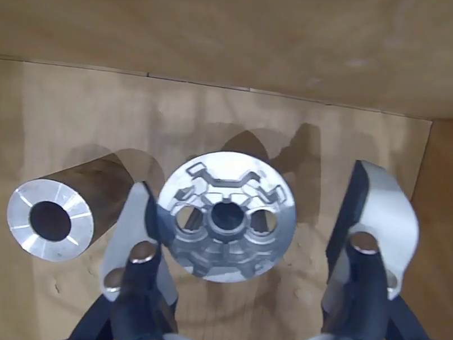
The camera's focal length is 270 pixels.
**Question:** If the photo were rotated 90 degrees clockwise, would the small metal cylinder seen at (58, 214) appear below or above the round grey metal disc seen at (233, 246)?
**Answer:** above

**Question:** Suppose the small metal cylinder seen at (58, 214) is to be moved into the round grey metal disc seen at (233, 246)'s column of the photo. Is the needed shift toward the right?
**Answer:** yes

